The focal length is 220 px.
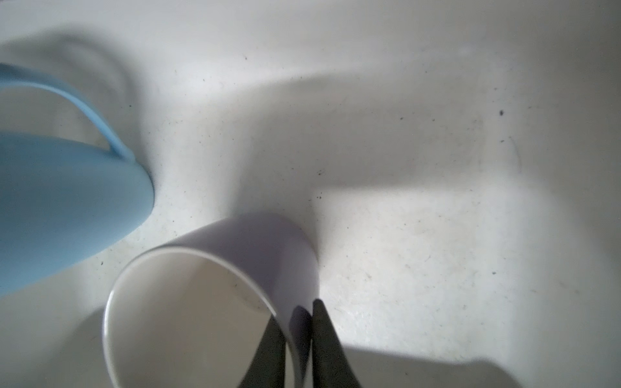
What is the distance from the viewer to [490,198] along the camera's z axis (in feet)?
0.424

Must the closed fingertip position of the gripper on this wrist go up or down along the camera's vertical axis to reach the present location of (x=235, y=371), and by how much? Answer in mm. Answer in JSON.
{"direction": "down", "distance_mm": 45}

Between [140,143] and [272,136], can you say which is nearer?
[272,136]

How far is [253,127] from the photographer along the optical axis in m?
0.156

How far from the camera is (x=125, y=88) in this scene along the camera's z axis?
0.574 feet

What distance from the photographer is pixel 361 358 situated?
0.519ft

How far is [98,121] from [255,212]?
0.359 ft

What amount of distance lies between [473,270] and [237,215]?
6.34 inches

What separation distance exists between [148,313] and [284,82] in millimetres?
146

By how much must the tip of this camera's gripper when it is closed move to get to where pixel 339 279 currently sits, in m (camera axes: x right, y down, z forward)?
(0.029, 0.011, 0.061)

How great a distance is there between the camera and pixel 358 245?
149 mm

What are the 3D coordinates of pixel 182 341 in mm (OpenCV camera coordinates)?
(-64, 78, 117)

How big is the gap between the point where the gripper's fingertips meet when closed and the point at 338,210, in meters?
0.071

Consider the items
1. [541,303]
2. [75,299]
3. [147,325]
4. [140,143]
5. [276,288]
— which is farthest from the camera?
[75,299]

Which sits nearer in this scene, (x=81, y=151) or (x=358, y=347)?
(x=81, y=151)

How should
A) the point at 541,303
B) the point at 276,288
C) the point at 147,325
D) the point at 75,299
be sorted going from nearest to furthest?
1. the point at 276,288
2. the point at 147,325
3. the point at 541,303
4. the point at 75,299

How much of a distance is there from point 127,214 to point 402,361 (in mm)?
219

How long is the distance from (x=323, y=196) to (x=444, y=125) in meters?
0.084

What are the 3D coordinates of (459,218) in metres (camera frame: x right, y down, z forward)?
(0.098, 0.017, 0.134)

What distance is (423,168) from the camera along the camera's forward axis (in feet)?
0.444

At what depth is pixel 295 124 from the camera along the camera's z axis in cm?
14.9

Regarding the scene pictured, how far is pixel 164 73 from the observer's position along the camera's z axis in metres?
0.166

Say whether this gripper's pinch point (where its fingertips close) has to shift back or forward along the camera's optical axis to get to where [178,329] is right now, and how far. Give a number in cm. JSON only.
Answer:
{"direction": "forward", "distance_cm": 2.4}

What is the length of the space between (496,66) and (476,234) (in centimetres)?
9.1

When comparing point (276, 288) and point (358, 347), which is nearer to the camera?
point (276, 288)

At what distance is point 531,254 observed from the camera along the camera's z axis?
12.8 centimetres

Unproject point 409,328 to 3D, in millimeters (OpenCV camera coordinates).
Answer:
(75, 90, 148)
